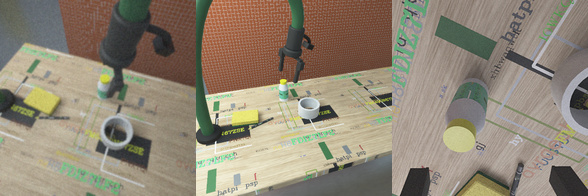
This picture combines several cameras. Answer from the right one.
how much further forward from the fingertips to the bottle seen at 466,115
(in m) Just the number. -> 0.055
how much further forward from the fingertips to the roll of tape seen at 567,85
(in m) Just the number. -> 0.075
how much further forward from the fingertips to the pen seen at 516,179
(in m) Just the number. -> 0.135
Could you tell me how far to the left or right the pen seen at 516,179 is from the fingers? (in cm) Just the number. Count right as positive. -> 6.8
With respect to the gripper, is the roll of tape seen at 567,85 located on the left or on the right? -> right
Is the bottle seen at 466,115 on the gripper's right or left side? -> left
